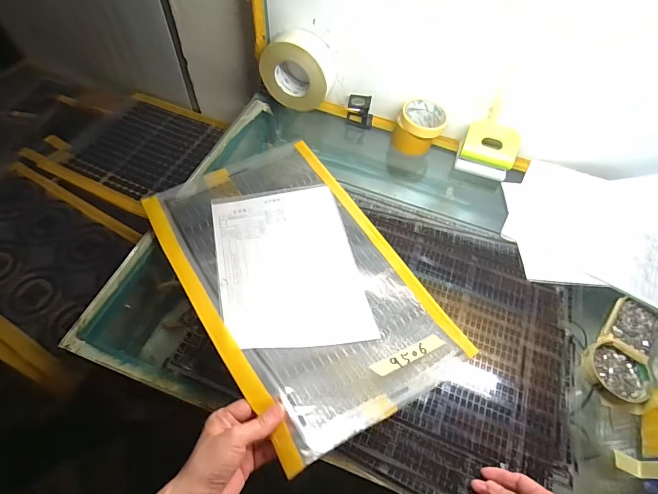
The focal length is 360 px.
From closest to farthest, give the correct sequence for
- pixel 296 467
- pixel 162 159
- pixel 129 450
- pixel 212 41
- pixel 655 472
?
pixel 296 467 → pixel 655 472 → pixel 212 41 → pixel 162 159 → pixel 129 450

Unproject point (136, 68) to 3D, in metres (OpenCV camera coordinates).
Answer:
(-0.588, -0.546, 1.113)

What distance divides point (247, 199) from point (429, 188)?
487 mm

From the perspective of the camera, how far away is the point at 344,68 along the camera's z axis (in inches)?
29.77

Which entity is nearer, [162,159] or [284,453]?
[284,453]

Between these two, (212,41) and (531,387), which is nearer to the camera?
(531,387)

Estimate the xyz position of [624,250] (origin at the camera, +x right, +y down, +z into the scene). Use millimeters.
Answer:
(531, 7, 655)

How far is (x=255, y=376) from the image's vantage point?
40.7 centimetres

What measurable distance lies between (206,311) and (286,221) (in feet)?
0.73

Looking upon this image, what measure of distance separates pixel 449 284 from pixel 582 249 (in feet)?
0.95

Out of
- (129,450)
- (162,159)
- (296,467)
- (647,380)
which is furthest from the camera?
(129,450)

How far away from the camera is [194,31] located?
86.0 cm

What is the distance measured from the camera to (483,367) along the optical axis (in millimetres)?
524

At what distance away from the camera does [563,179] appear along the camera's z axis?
0.73 metres

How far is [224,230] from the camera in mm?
616

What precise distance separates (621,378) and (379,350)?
35.5 cm

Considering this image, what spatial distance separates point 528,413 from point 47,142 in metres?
1.27

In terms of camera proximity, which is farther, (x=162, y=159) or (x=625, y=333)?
(x=162, y=159)

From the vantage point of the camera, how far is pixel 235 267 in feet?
1.88

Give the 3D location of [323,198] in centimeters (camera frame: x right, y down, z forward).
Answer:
(-1.0, -8.8, 66.3)

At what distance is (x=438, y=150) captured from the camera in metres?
0.82

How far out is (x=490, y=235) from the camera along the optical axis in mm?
655

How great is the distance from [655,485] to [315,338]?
1.483 ft
